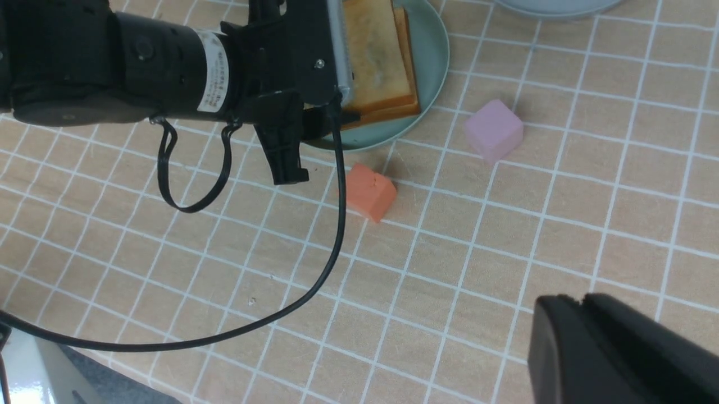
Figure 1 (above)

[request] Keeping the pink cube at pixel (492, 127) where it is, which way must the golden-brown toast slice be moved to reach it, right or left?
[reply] Right.
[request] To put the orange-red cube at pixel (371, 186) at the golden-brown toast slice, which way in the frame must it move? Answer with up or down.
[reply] Up.
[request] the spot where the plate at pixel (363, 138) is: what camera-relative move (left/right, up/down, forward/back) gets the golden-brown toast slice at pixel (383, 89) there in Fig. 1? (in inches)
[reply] Left 0.7 inches, down 1.5 inches, forward 1.6 inches.
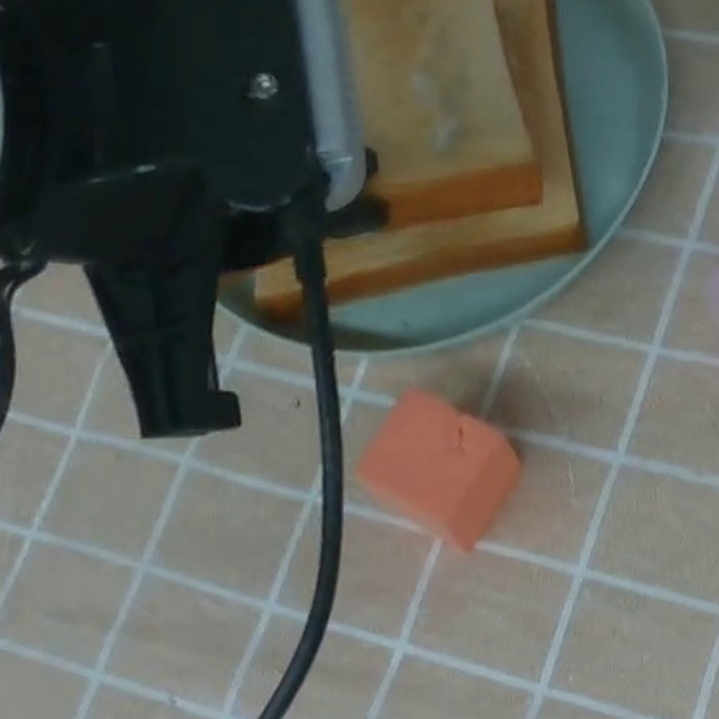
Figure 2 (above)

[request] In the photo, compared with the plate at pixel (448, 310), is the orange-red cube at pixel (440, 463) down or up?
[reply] Down.
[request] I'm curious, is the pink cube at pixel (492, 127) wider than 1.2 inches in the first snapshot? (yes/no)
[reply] Yes.
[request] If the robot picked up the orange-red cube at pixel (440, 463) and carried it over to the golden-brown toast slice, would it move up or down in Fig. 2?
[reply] Up.
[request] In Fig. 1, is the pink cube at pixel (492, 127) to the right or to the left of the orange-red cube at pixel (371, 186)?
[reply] Right.
